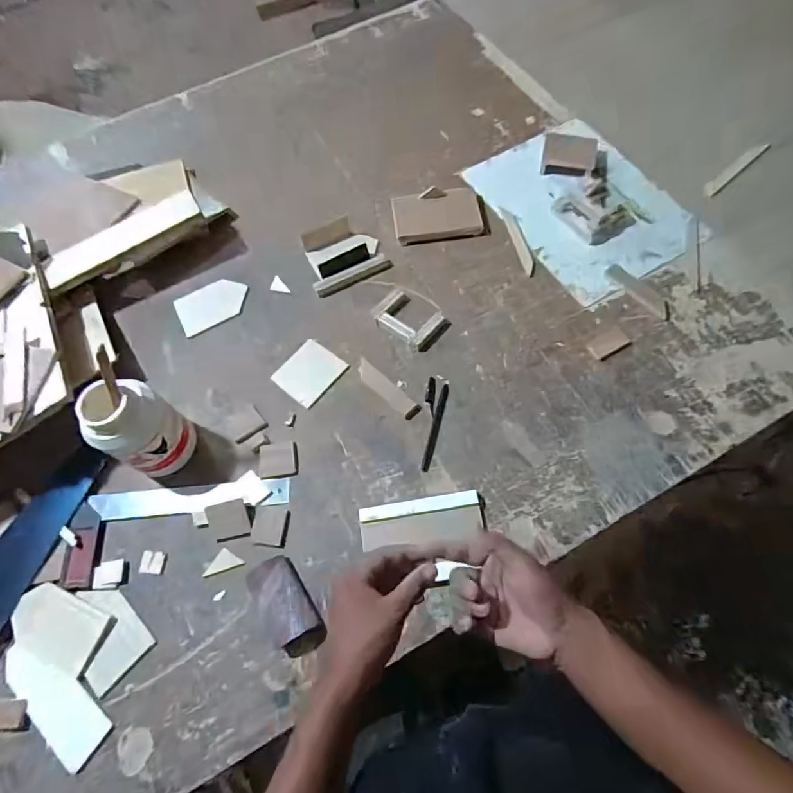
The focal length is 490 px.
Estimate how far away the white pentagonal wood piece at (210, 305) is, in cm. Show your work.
Edges: (179, 320), (248, 287)
Actual span ≈ 13.0 cm
Apparent span = √((248 - 179)² + (320 - 287)²) = 76 px
Distance from the camera = focal length · actual span / apparent span = 490 · 13.0 / 76 = 83.8 cm
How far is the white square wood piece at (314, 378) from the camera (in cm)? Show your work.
Edges: (330, 350), (288, 395)
Actual span ≈ 9.6 cm
Apparent span = √((330 - 288)² + (395 - 350)²) = 62 px
Distance from the camera = focal length · actual span / apparent span = 490 · 9.6 / 62 = 75.9 cm
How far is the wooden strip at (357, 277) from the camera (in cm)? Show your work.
Edges: (315, 292), (389, 259)
Actual span ≈ 13.6 cm
Apparent span = √((389 - 315)² + (292 - 259)²) = 81 px
Distance from the camera = focal length · actual span / apparent span = 490 · 13.6 / 81 = 82.3 cm
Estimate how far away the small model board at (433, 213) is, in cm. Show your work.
Edges: (393, 222), (481, 210)
Actual span ≈ 15.7 cm
Apparent span = √((481 - 393)² + (222 - 210)²) = 89 px
Distance from the camera = focal length · actual span / apparent span = 490 · 15.7 / 89 = 86.4 cm
